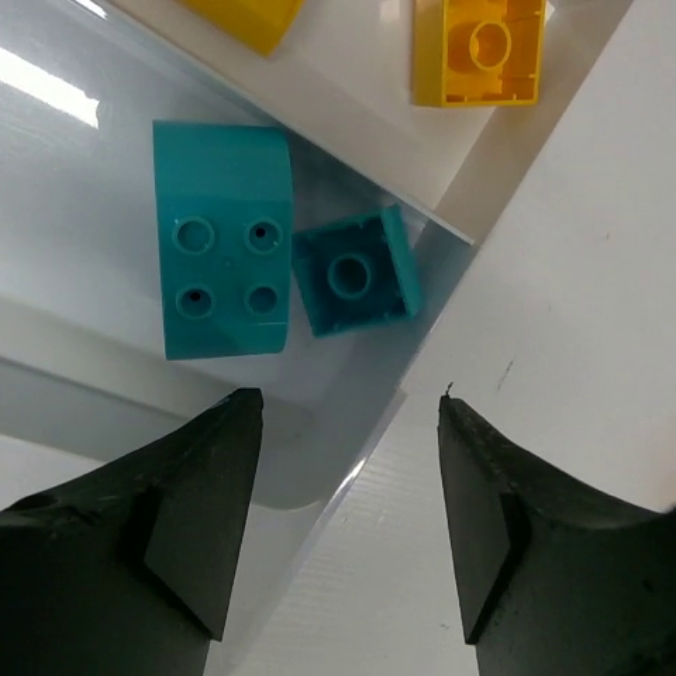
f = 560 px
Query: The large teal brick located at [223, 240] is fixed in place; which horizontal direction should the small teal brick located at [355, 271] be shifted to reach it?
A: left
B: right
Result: A
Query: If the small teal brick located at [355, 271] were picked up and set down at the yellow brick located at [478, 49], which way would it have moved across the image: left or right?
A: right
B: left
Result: A
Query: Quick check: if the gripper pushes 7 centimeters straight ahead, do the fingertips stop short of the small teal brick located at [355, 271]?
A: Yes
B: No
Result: B
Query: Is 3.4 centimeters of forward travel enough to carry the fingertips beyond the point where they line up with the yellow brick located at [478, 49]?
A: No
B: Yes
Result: A
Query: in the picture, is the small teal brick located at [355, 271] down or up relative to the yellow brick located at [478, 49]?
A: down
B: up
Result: A
